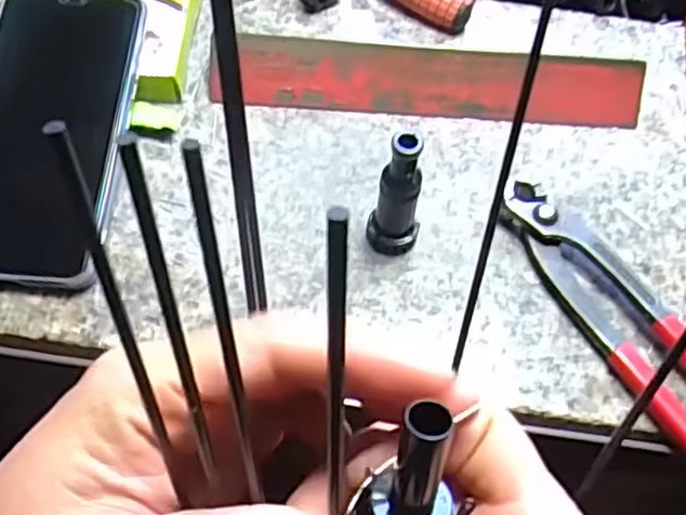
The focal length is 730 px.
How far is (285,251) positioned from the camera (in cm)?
34.6

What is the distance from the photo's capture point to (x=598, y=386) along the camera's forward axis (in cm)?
32.0

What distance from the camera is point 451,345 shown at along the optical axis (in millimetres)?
325

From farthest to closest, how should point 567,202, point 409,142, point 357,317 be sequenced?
1. point 567,202
2. point 357,317
3. point 409,142

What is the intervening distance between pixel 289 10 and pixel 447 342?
228 mm

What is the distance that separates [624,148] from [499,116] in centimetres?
6.9

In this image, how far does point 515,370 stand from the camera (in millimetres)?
323

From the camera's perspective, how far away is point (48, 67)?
356 mm

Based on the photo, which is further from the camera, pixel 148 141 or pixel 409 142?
pixel 148 141

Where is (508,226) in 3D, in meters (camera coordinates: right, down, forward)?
(0.081, -0.015, 0.358)

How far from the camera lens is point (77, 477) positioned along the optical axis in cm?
15.8

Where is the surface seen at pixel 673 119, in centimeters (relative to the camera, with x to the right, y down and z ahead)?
(18.4, -7.7, 40.3)

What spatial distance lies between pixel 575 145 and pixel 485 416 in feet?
0.808

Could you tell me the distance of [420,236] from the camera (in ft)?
1.168

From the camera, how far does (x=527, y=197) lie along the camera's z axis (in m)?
0.358

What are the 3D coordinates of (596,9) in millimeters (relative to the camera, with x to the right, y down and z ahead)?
(156, -152, 445)

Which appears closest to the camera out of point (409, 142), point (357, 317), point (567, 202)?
point (409, 142)

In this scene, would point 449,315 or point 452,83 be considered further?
point 452,83

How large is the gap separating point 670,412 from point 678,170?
142 millimetres

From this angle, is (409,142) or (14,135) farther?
(14,135)

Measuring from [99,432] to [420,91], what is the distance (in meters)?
0.278

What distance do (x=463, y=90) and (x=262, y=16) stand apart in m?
0.130

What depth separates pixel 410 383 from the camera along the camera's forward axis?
0.524 ft
